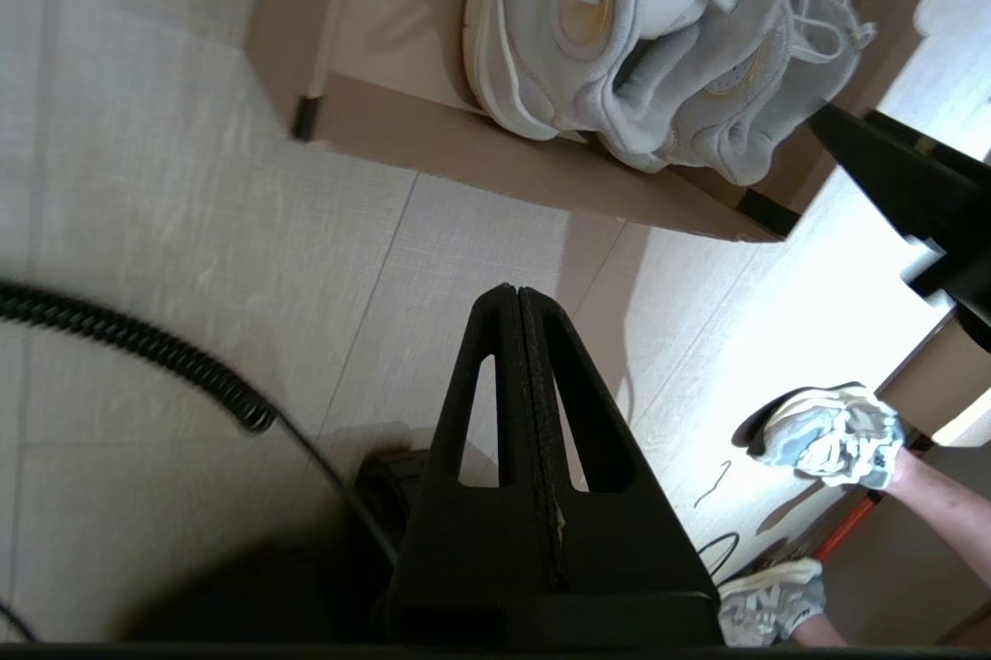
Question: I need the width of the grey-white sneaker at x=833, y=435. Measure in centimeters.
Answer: 18.0

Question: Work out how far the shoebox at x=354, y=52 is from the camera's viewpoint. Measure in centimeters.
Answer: 31.2

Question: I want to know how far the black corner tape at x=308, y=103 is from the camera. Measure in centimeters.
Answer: 21.8

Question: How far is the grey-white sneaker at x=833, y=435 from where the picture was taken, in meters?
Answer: 0.826

